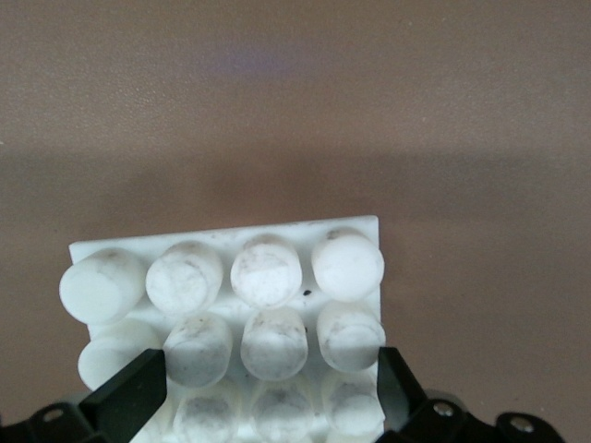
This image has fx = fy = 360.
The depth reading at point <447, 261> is 16 cm.
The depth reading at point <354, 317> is 14 cm.
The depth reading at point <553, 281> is 16 cm.
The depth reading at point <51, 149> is 14 cm.
